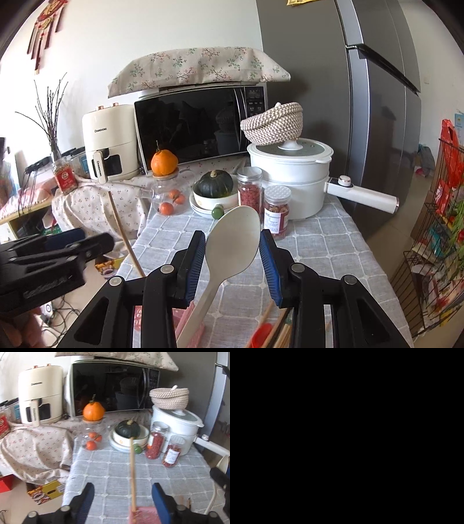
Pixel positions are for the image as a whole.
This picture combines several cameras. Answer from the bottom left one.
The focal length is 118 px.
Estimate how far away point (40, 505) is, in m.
0.539
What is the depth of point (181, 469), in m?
0.436
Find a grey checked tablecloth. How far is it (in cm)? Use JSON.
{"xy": [108, 473], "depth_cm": 39.5}
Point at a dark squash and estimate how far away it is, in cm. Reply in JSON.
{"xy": [129, 429], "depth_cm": 45.6}
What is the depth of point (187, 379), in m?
0.514
